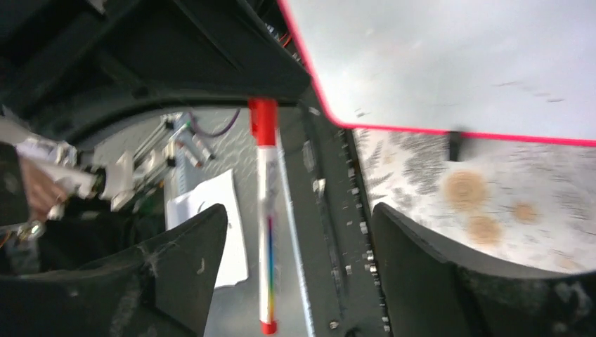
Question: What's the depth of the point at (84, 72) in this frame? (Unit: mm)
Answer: 119 millimetres

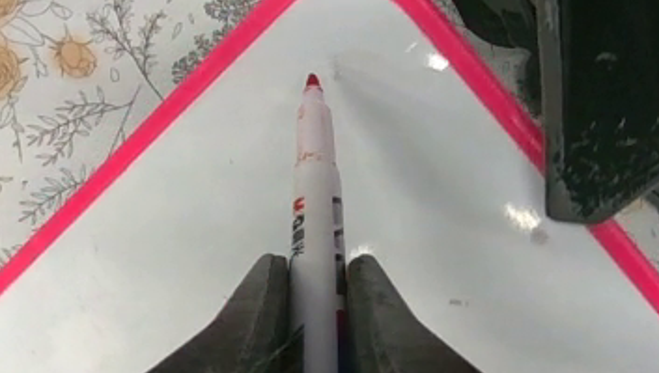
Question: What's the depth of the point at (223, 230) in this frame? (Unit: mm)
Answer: 218 millimetres

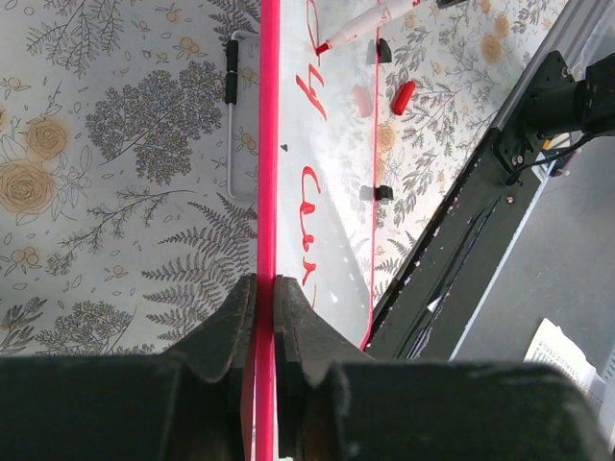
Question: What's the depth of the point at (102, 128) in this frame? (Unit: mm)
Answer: 319 millimetres

